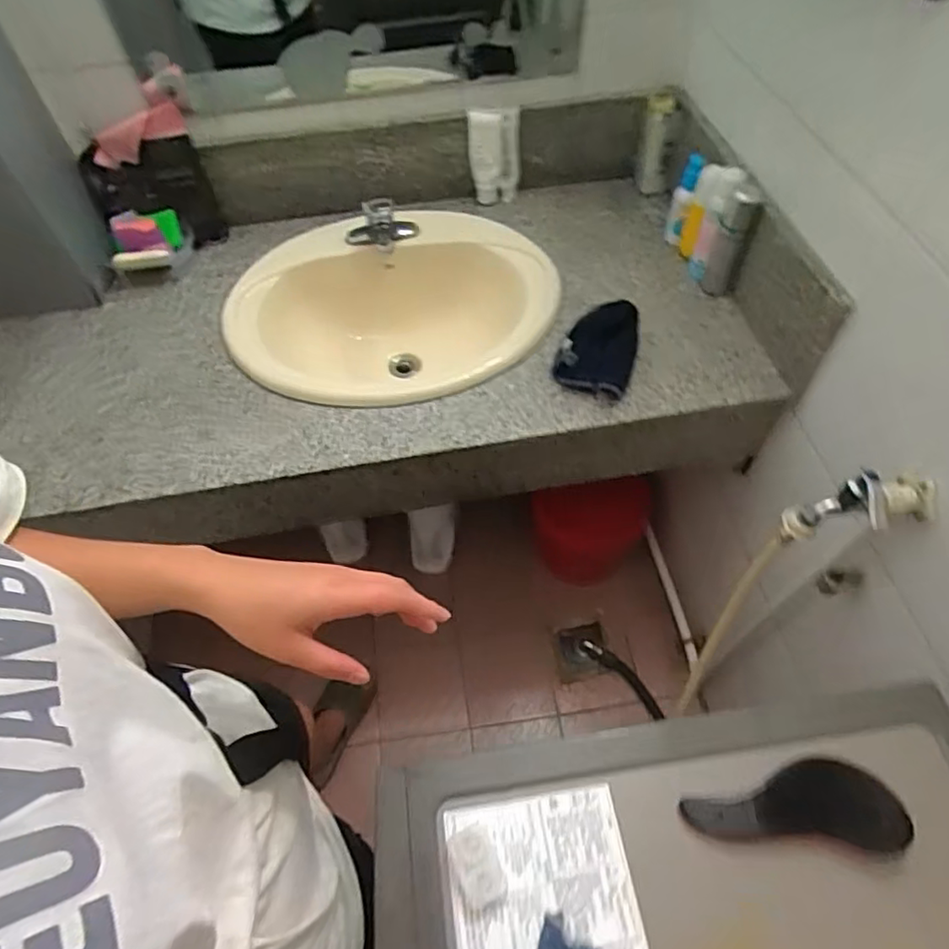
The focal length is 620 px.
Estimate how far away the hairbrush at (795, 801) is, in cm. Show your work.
Opposite edges: (679, 801), (913, 824)
Actual size across the view ≈ 20.3 cm
Apparent size = √((913 − 679)² + (824 − 801)²) = 235 px
Depth = focal length × actual size ÷ apparent size = 620 × 20.3 ÷ 235 = 53.6 cm
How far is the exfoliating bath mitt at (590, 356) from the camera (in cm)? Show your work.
Opposite edges: (615, 300), (615, 401)
Actual size across the view ≈ 14.7 cm
Apparent size = 401 − 300 = 101 px
Depth = focal length × actual size ÷ apparent size = 620 × 14.7 ÷ 101 = 90.2 cm
